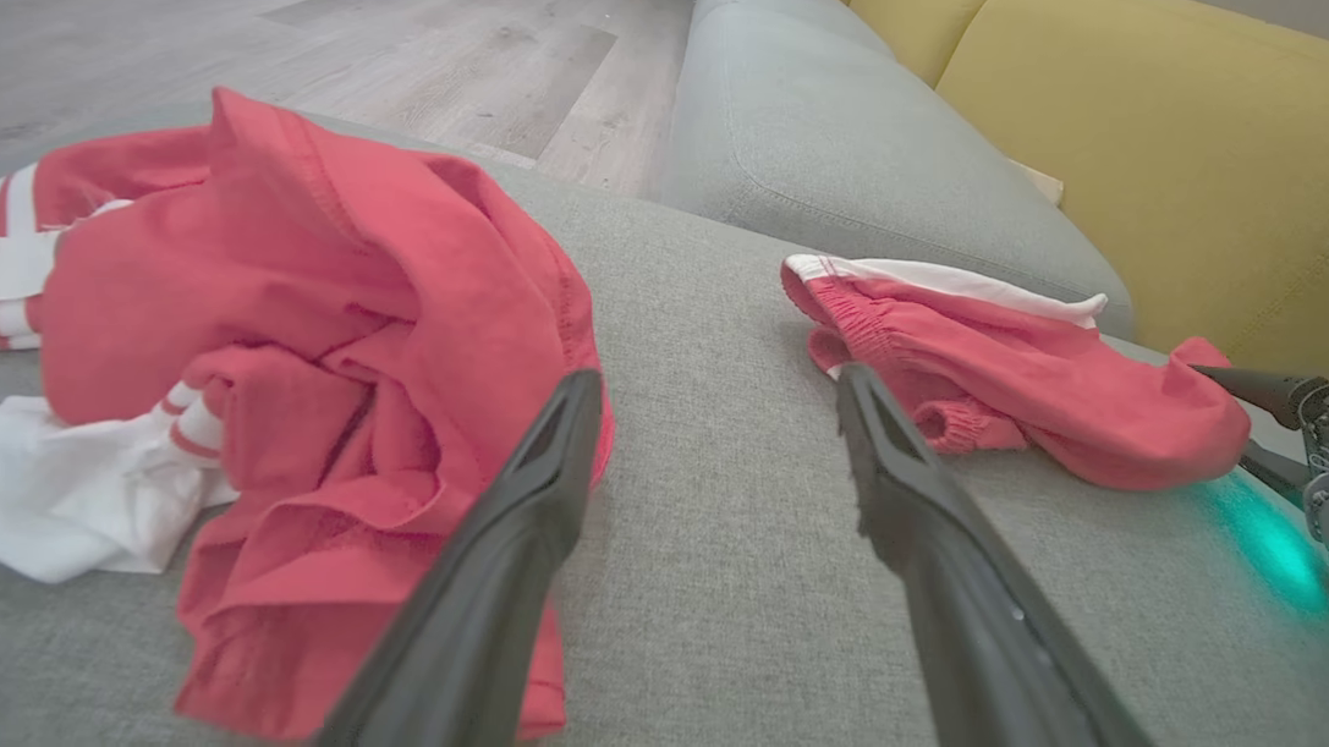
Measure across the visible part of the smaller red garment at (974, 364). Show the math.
Real size ~ 22.5 cm
Endpoints: (813, 332), (1248, 420)
Size in the image = sqrt((1248 - 813)**2 + (420 - 332)**2) = 444 px
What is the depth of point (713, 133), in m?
0.727
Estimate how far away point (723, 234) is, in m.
0.414
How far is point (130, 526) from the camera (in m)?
0.141
